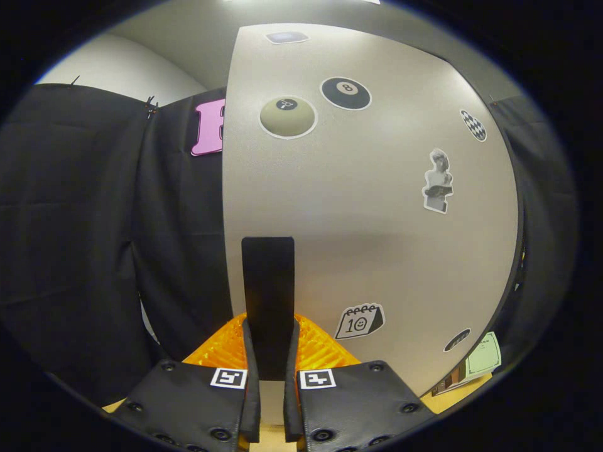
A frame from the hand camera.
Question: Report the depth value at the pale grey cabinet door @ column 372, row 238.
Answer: 6.5 inches

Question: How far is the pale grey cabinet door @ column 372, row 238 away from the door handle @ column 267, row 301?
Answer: 4.1 inches

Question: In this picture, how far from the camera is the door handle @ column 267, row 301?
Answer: 4.5 inches

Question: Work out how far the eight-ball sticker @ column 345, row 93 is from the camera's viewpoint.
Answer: 6.2 inches

